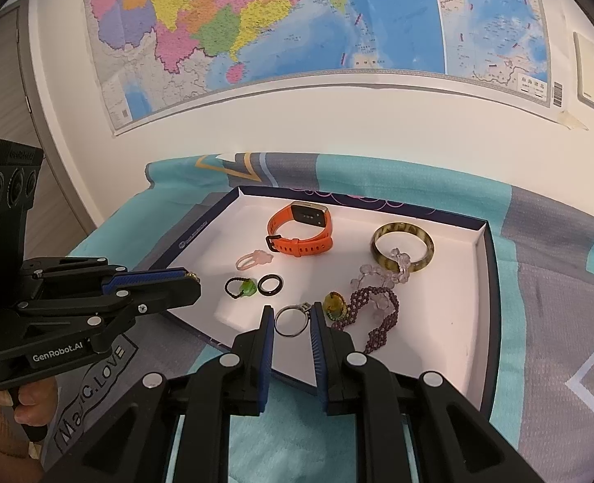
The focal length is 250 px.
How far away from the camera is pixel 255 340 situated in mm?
90

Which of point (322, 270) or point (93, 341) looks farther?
point (322, 270)

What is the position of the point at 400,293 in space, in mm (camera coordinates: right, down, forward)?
(85, 42, 189)

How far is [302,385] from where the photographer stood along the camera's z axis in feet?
0.42

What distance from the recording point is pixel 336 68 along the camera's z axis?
0.24 m

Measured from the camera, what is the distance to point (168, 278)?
132 mm

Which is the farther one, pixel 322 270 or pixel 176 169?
pixel 176 169

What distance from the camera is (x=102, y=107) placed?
0.49 metres

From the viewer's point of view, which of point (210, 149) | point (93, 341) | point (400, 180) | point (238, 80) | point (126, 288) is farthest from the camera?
point (210, 149)

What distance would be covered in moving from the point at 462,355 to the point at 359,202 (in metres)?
0.17

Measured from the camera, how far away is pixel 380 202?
0.791 feet

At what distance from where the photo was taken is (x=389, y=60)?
0.687 feet

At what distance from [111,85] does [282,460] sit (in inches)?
30.27

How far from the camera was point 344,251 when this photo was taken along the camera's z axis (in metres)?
0.23

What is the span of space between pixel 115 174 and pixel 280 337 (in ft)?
2.79

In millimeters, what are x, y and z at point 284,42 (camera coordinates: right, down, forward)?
(-14, -251, 242)

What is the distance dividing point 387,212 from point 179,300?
0.673 ft
